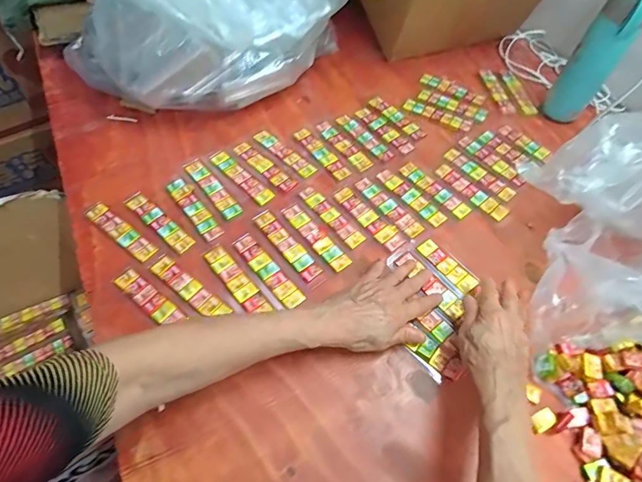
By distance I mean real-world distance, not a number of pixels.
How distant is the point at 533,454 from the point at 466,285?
0.622 feet

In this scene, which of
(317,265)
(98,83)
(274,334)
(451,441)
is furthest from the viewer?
(98,83)

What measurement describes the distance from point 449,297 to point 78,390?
393 mm

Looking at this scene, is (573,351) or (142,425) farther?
(573,351)

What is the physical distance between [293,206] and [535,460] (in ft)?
1.326

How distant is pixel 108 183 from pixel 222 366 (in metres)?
0.360

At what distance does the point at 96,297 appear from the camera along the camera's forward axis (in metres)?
0.469

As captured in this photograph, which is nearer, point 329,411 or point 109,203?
point 329,411

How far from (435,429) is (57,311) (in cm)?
75.1

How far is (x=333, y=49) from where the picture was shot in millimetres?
745

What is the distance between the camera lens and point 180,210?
0.534 m

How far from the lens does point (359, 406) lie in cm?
41.8

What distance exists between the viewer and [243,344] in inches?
14.52

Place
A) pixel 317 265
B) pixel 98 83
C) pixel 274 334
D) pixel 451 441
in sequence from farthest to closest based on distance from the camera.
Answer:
pixel 98 83
pixel 317 265
pixel 451 441
pixel 274 334

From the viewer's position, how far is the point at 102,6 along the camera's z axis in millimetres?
500

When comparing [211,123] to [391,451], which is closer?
[391,451]

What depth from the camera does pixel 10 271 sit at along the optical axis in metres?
0.696

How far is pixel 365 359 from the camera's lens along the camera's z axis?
44.8 cm

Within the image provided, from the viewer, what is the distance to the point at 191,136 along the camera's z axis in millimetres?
613

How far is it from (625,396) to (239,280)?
445 mm

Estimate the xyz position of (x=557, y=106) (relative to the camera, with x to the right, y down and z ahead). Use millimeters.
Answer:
(390, -221, 641)

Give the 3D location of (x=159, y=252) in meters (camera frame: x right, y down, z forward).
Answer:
(-0.208, 0.014, 0.497)

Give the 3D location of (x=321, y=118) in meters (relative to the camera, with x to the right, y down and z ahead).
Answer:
(0.001, -0.204, 0.641)
